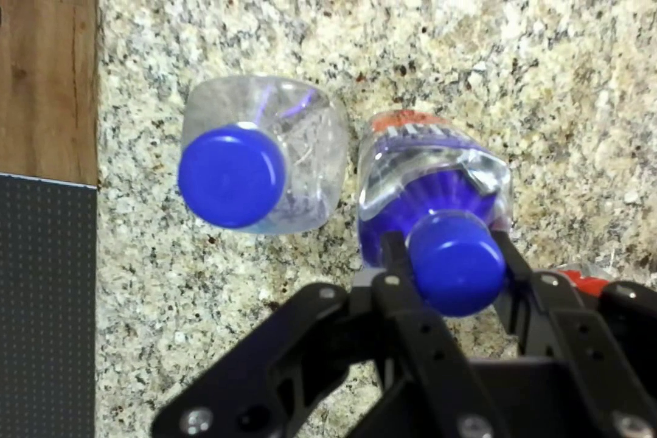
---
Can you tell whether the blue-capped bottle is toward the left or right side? right
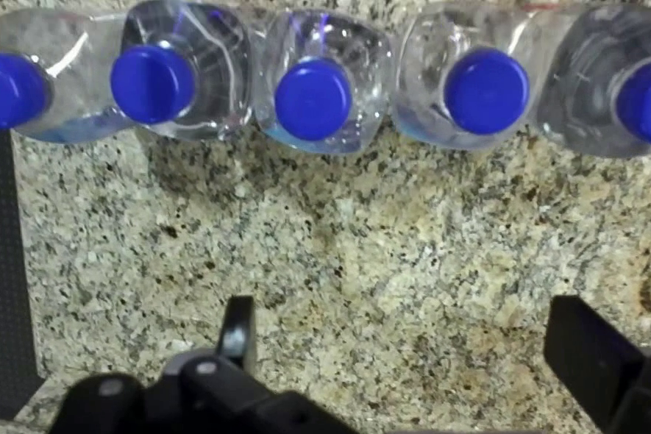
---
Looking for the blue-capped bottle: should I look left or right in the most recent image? left
